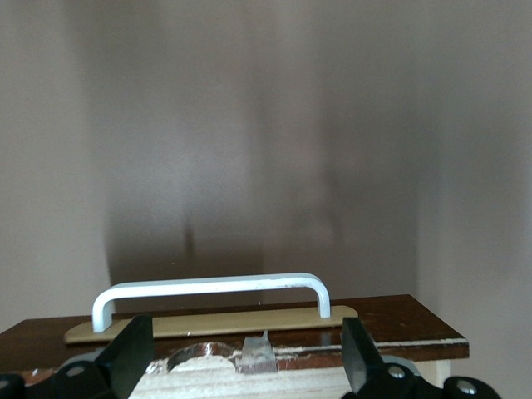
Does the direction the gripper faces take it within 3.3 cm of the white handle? yes
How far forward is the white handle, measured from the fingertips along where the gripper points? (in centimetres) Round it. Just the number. 6
